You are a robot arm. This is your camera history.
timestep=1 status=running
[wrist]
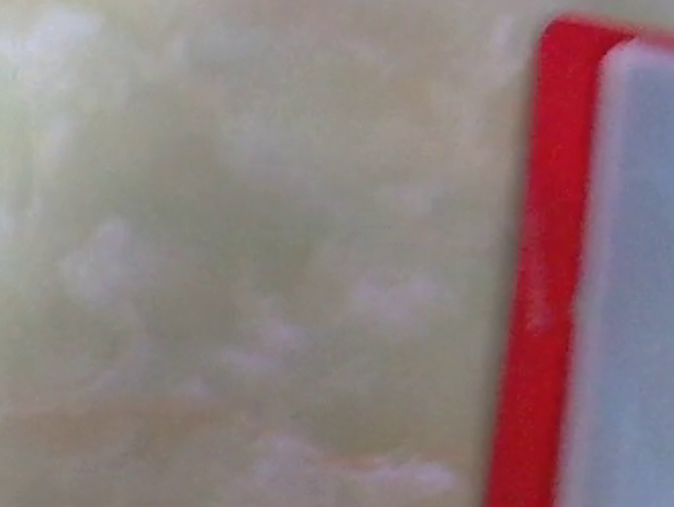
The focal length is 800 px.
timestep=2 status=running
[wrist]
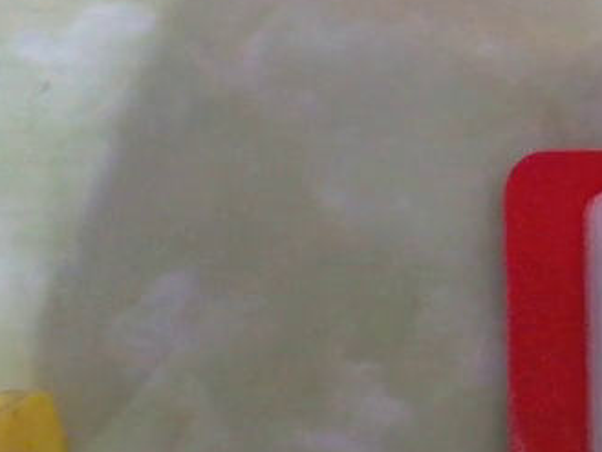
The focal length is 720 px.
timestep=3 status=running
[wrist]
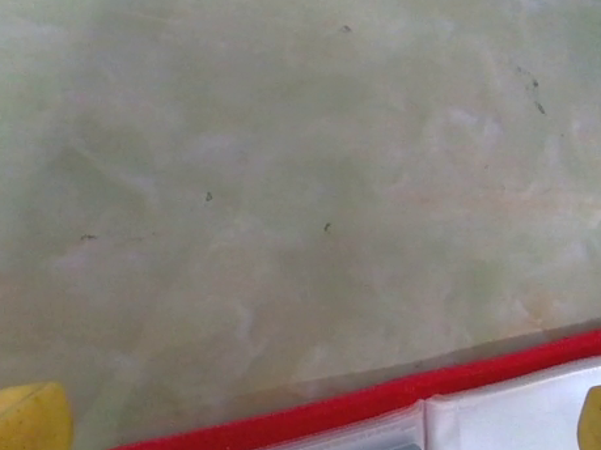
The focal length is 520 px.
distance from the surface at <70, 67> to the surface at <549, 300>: 138 mm
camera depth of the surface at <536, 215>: 147 mm
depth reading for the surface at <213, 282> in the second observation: 103 mm
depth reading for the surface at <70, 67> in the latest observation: 98 mm
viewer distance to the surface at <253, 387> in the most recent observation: 112 mm
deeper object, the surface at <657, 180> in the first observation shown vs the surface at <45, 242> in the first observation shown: the surface at <657, 180> in the first observation shown
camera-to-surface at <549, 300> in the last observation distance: 149 mm
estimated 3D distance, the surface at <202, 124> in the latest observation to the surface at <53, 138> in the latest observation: 28 mm
